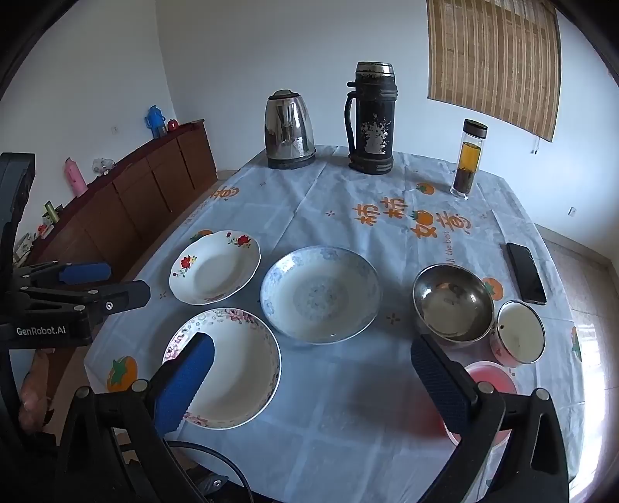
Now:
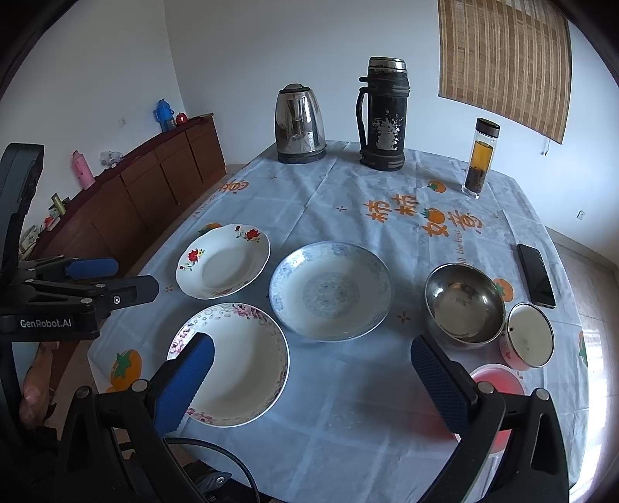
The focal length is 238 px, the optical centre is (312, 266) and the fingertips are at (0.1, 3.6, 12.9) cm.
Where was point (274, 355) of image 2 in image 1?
[266, 358]
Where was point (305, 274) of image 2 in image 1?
[295, 278]
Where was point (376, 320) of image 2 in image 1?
[365, 322]
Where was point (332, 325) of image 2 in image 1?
[322, 328]
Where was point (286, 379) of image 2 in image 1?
[278, 381]
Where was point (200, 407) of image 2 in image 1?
[196, 410]
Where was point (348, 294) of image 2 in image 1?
[338, 297]
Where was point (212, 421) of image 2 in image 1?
[208, 423]
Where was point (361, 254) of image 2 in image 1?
[350, 258]
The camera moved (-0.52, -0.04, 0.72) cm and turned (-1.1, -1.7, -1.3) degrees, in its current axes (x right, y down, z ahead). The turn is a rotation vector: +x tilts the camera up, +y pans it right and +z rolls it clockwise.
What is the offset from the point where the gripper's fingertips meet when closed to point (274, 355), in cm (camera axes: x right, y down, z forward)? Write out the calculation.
In image 1: (266, 358)
Lens distortion: small
With the camera's turn undone = (266, 358) rotated by (1.1, 1.7, 1.3) degrees = (272, 351)
Disparity in y = 351 - 355 = -4 px, too small to triangulate
Estimated depth ~ 28.8 cm
Right of the camera ~ -4.9 cm
Down from the camera ~ 11.5 cm
From the fingertips = (right, down, depth) - fingertips = (-4.9, 11.5, 28.8) - (0.1, 3.6, 12.9) = (-5.0, 7.9, 15.9) cm
If I closed now, would that point be between the fingertips? no
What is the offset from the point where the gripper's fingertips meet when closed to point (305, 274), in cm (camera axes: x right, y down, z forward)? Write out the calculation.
In image 1: (295, 278)
Lens distortion: small
With the camera's turn undone = (295, 278) rotated by (1.1, 1.7, 1.3) degrees = (302, 273)
Disparity in x = 302 - 305 = -3 px, too small to triangulate
Estimated depth ~ 37.7 cm
Right of the camera = (x - centre x) * depth / focal length = (305 - 312) * 37.7 / 238 = -1.1 cm
Down from the camera = (y - centre y) * depth / focal length = (274 - 266) * 37.7 / 238 = 1.3 cm
From the fingertips = (right, down, depth) - fingertips = (-1.1, 1.3, 37.7) - (0.1, 3.6, 12.9) = (-1.2, -2.3, 24.8) cm
If I closed now, would that point be between the fingertips? no
